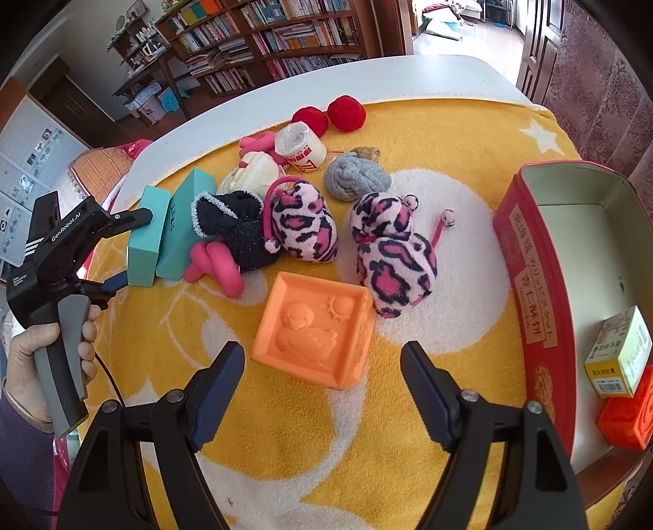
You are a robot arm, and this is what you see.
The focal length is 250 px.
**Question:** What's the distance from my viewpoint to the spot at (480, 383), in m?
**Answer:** Maybe 0.129 m.

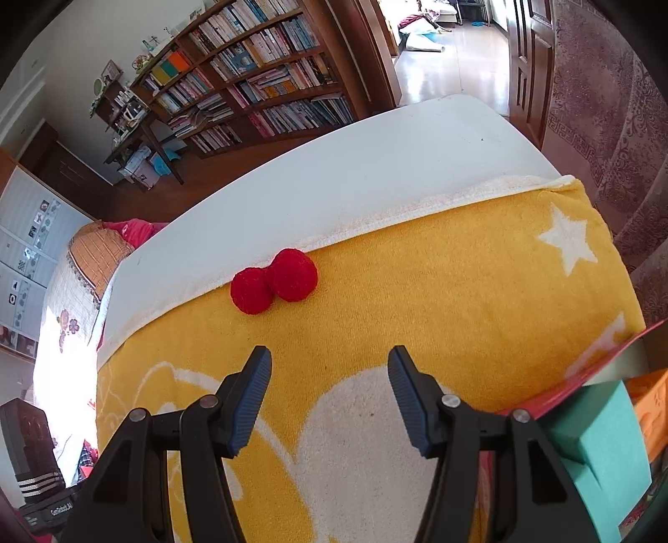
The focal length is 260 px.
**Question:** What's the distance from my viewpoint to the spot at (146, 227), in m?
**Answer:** Maybe 1.057 m.

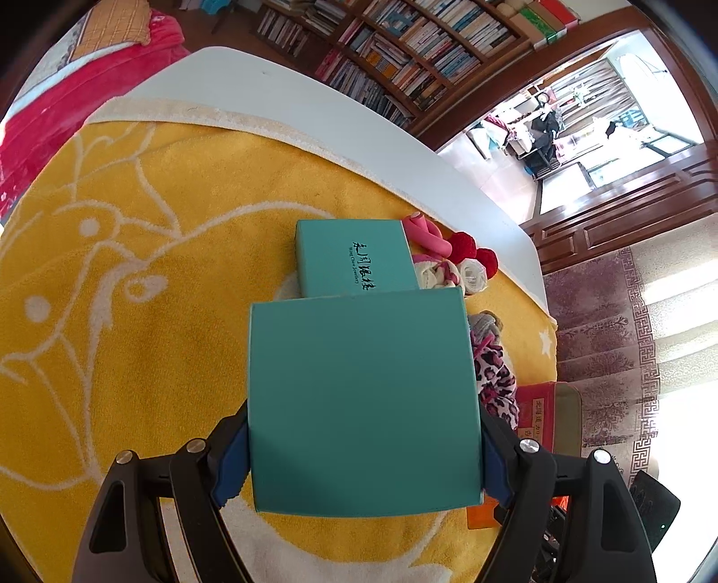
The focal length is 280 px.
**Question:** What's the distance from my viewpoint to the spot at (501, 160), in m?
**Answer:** Maybe 2.777 m.

